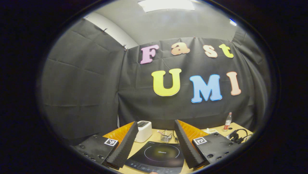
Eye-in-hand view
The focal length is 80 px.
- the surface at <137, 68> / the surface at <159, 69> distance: 32 cm
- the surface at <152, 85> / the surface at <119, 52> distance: 97 cm
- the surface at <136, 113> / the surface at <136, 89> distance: 33 cm
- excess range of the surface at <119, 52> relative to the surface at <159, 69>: 23 cm
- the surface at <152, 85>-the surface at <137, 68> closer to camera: The surface at <152, 85>
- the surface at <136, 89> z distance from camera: 93 cm
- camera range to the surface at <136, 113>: 88 cm
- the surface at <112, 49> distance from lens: 99 cm
